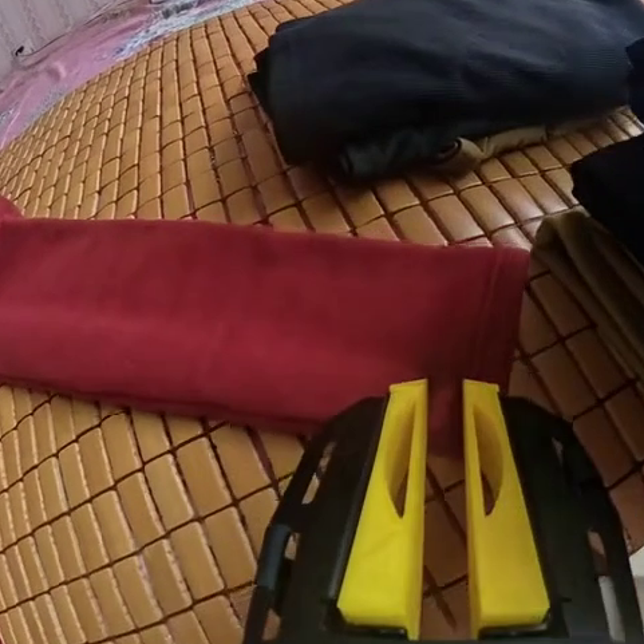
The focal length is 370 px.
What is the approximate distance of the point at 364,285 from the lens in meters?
0.20

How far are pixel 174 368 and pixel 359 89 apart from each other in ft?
0.61

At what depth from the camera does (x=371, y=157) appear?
8.63 inches

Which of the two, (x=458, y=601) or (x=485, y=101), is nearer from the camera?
(x=458, y=601)

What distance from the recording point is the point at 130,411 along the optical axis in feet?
0.70

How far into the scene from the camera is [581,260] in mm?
167

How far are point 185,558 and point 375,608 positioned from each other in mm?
158

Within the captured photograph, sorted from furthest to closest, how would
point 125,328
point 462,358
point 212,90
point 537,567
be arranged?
point 212,90 > point 125,328 > point 462,358 > point 537,567

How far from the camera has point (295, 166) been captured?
27.0 cm

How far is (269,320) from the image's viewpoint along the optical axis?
0.21 metres

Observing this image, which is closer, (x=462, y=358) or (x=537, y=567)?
(x=537, y=567)

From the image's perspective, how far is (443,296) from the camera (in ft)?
0.62

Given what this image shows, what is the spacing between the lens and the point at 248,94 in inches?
13.69

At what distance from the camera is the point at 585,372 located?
0.16m

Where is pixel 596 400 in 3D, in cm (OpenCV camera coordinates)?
(13.5, 3.7, 14.9)

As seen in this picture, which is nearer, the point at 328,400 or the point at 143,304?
the point at 328,400

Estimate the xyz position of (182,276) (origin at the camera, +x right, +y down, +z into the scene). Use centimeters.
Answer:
(-8.7, -2.9, 23.5)

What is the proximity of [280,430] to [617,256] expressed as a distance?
0.661 ft

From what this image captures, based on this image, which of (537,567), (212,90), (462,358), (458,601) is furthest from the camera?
(212,90)

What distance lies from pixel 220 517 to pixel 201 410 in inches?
2.17

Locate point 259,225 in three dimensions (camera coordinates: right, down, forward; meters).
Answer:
(-0.042, -0.062, 0.248)

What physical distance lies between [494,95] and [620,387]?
195 millimetres

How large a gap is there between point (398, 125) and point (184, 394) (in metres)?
0.19
